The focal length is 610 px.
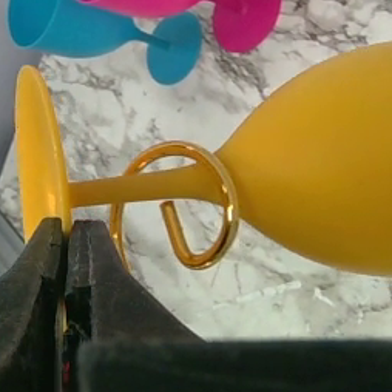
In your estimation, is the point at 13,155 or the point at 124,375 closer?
the point at 124,375

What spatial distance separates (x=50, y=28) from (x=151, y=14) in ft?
0.260

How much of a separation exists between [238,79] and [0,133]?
1.386 feet

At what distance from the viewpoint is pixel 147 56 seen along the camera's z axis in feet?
2.009

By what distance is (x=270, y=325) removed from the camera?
0.491 metres

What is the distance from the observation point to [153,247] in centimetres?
58.7

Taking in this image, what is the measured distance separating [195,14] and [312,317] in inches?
11.57

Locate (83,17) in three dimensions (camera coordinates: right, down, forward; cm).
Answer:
(-8.8, -14.1, 46.5)

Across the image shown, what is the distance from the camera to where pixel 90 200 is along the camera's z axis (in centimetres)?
16.5

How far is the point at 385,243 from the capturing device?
165 millimetres

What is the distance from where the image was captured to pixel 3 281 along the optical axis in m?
0.098

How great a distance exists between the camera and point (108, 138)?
0.649 metres

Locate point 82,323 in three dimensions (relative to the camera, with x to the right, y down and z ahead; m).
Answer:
(-0.016, 0.018, 0.087)

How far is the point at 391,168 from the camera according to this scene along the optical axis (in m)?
0.158

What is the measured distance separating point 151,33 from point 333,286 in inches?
12.41

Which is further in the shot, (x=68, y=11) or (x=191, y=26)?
(x=191, y=26)

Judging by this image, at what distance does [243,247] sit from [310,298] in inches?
2.84

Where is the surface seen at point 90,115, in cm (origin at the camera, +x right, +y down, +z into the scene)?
(-12.0, -9.2, 67.5)

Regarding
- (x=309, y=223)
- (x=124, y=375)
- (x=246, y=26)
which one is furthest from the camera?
(x=246, y=26)

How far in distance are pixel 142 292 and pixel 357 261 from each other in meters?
0.090

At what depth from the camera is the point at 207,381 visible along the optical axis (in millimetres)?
34

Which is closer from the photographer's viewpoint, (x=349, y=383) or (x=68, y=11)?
(x=349, y=383)

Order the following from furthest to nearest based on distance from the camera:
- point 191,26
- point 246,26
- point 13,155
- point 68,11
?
point 13,155 > point 191,26 > point 246,26 > point 68,11
